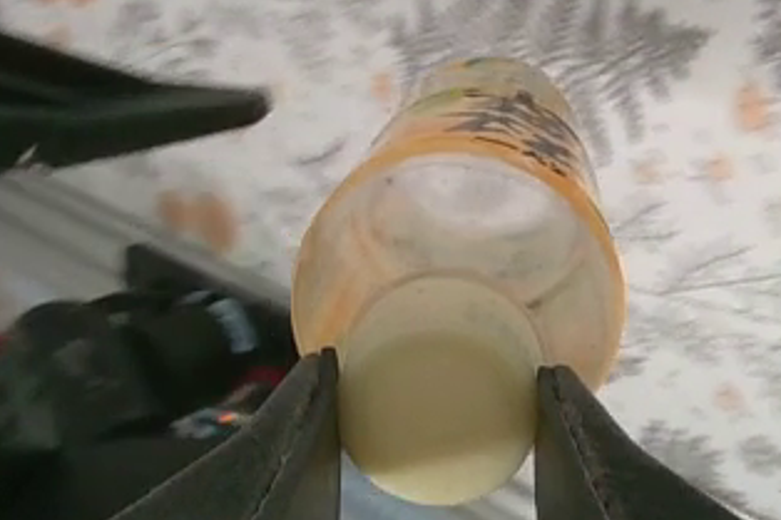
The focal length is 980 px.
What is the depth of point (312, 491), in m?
0.113
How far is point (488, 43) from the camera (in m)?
0.433
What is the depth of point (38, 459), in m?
0.261
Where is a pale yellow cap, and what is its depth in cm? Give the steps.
Pixel: (441, 357)
Edge pixels: (441, 277), (441, 503)
Span in the image = 503 - 277 = 226 px
Physical span ≈ 3.3 cm
Depth = focal length * physical span / span in the image = 980 * 3.3 / 226 = 14.3 cm
